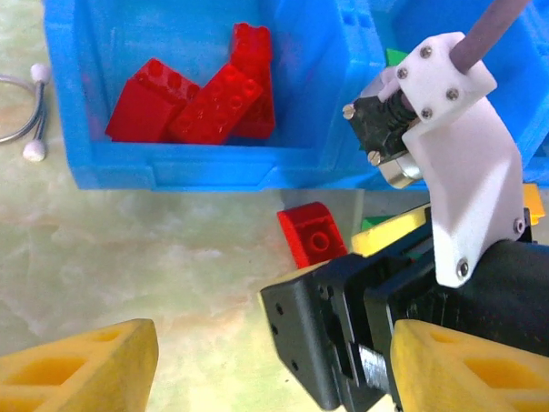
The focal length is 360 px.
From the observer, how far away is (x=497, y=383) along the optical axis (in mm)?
61

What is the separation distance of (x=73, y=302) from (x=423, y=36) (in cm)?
37.1

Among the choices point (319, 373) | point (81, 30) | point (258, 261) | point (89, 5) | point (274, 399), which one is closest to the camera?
point (319, 373)

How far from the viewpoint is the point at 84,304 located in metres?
0.208

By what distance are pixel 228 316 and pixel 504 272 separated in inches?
6.42

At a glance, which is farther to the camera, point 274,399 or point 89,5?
point 274,399

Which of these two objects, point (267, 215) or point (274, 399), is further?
point (267, 215)

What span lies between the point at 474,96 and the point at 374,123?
33mm

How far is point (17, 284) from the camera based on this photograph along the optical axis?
201mm

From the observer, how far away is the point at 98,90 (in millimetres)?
205

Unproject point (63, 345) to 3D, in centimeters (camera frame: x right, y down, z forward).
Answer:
(-4.3, 2.8, 7.2)

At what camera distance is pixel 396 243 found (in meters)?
0.136

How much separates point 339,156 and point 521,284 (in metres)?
0.133

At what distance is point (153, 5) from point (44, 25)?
18.5 centimetres

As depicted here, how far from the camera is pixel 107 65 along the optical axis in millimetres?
241

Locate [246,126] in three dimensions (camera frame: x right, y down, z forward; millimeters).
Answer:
(-20, -58, 261)

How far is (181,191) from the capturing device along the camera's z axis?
0.228 metres

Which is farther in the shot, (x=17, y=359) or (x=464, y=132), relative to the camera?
(x=464, y=132)

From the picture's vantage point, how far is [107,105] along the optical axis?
0.790ft

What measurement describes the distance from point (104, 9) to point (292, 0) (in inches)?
5.20

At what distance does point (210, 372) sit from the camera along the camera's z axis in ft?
0.703

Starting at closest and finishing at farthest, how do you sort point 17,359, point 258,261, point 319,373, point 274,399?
point 17,359, point 319,373, point 274,399, point 258,261

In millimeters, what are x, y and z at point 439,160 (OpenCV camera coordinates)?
(53, -15, 114)
